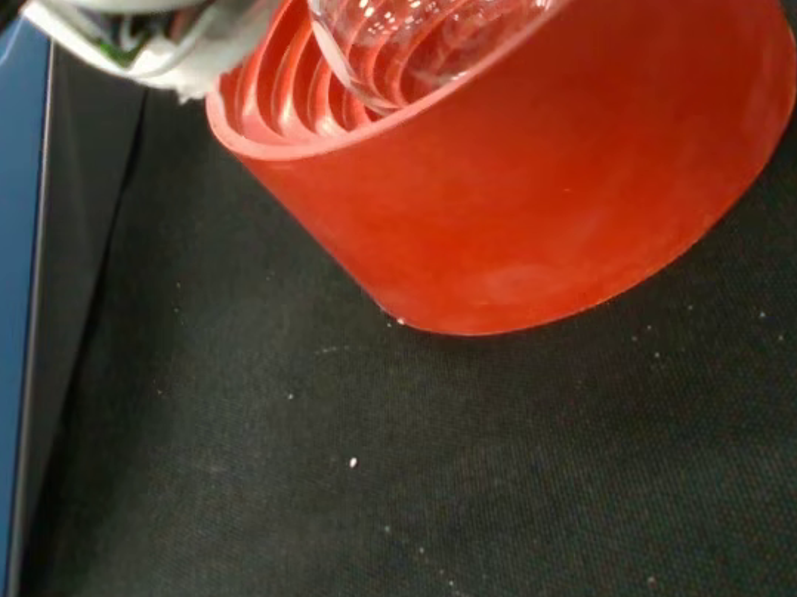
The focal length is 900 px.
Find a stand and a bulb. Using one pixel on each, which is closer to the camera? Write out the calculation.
Stand: pixel (530, 179), depth ≈ 13.1 cm
Bulb: pixel (433, 25), depth ≈ 15.3 cm
Depths: 13.1 < 15.3
Answer: stand
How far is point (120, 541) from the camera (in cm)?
18.6
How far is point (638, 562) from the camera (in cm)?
12.0
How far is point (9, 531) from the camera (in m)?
0.183
